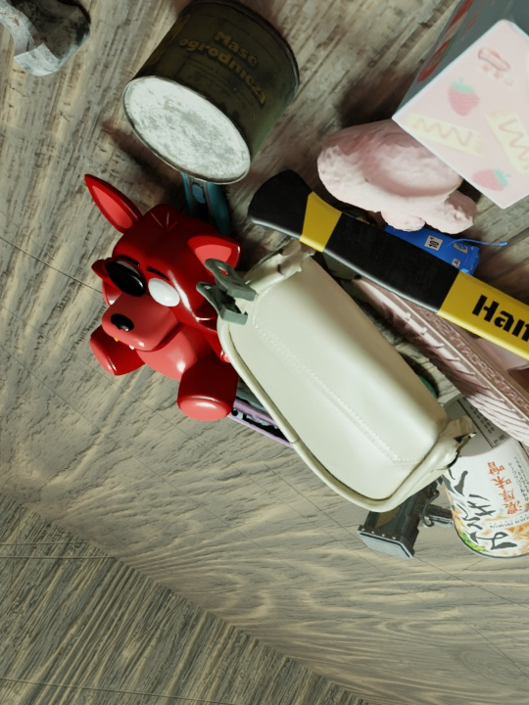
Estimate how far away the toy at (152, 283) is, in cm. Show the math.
Edges: (86, 175), (226, 415)
Physical span ≈ 24.1 cm
Span in the image = √((226 − 86)² + (415 − 175)²) = 278 px
Focal length ≈ 900 px
Distance from the camera = focal length × physical span ÷ span in the image = 900 × 24.1 ÷ 278 = 78.0 cm
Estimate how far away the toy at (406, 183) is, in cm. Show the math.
Edges: (324, 142), (475, 216)
Physical span ≈ 11.1 cm
Span in the image = √((475 − 324)² + (216 − 142)²) = 168 px
Distance from the camera = focal length × physical span ÷ span in the image = 900 × 11.1 ÷ 168 = 59.5 cm
